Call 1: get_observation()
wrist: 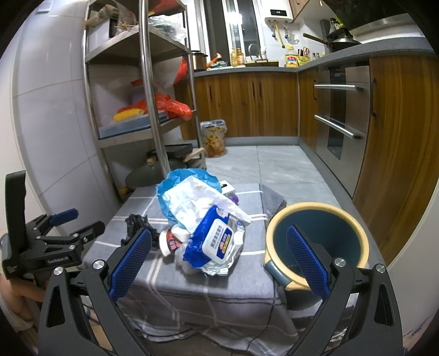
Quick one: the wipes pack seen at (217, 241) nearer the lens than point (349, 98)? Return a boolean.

true

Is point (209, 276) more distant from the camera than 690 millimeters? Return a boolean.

false

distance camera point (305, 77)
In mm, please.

1062 millimeters

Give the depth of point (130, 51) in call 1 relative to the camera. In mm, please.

623 millimeters

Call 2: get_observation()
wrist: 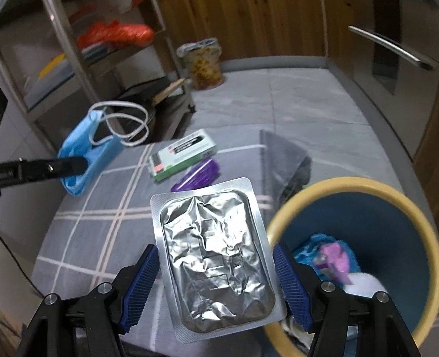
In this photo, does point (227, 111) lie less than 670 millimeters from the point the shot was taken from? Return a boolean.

false

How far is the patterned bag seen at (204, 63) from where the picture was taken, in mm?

1064 millimeters

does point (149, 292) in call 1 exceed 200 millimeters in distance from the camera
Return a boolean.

true

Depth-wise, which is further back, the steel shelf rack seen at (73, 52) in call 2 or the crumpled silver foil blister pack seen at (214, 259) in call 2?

the steel shelf rack

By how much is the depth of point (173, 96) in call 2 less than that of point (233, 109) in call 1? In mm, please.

551 millimeters

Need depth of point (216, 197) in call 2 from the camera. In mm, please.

129 millimeters

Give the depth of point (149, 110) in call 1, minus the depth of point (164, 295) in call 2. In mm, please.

292 millimeters

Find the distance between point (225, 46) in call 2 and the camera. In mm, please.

1195 millimeters

